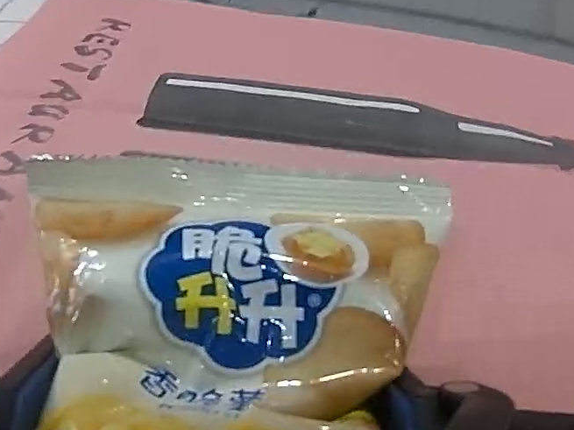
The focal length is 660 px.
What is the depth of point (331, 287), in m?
0.11
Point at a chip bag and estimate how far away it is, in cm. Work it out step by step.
Pixel: (232, 312)
Endpoints: (57, 347), (405, 355)
Apparent span = sqrt((405 - 57)^2 + (355 - 347)^2) = 348 px
True span: about 6.1 cm
Distance from the camera = focal length * true span / apparent span = 660 * 6.1 / 348 = 11.6 cm
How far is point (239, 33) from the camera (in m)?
0.30
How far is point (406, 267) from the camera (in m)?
0.12
